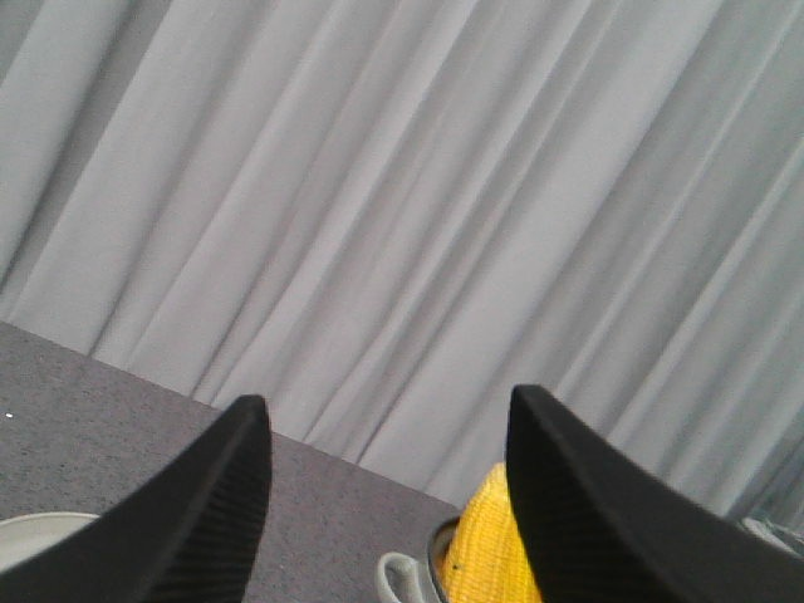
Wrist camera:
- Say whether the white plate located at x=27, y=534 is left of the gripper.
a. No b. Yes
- b
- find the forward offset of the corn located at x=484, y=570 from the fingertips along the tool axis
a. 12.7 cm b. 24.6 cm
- b
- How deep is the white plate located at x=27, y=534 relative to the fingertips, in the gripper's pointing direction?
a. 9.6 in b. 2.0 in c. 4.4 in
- a
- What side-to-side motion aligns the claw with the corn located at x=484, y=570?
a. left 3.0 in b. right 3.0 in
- b
